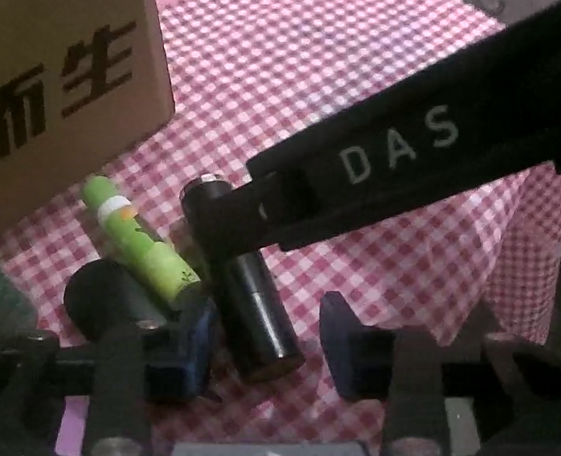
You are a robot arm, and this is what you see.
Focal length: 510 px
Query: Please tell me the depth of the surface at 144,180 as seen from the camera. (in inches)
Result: Its depth is about 8 in.
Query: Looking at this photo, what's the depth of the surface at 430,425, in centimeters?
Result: 7 cm or so.
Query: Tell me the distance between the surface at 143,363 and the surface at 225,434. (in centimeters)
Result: Somewhere around 9 cm.
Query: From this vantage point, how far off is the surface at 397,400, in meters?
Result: Estimated at 0.08 m.
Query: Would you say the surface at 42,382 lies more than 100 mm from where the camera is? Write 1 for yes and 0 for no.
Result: 0
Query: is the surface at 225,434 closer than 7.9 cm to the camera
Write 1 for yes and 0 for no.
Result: 0
